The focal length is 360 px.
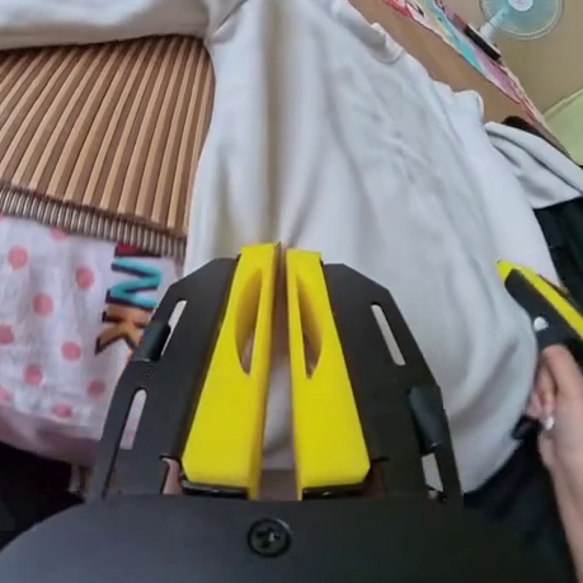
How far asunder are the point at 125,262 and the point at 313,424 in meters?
0.124

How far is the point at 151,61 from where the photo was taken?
20.5 cm

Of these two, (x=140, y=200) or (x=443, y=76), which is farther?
(x=443, y=76)

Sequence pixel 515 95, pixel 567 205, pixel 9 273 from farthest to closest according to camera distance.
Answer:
1. pixel 515 95
2. pixel 567 205
3. pixel 9 273

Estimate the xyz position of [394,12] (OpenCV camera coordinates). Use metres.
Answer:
(0.249, -0.656, 0.667)

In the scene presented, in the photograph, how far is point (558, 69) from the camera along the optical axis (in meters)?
1.425

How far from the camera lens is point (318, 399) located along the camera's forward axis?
77 millimetres

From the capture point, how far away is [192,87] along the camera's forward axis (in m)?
0.215

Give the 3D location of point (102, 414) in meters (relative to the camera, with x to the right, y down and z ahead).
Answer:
(-0.092, 0.062, 0.157)

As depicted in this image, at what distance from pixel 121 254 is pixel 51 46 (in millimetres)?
158

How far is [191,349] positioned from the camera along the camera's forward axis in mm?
85

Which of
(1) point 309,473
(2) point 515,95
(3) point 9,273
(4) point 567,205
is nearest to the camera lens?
(1) point 309,473

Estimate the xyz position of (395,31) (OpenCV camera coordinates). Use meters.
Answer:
(0.210, -0.510, 0.575)

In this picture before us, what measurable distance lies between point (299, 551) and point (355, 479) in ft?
0.066

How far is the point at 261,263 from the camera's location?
115 mm

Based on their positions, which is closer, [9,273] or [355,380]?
[355,380]

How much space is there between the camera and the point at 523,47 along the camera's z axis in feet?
4.424

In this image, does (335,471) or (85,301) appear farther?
(85,301)

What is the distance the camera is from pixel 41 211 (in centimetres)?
13.4

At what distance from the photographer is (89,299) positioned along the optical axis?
0.147 m

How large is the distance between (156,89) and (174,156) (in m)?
0.059

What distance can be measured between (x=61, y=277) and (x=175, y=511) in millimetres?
128

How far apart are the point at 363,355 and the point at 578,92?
2554mm
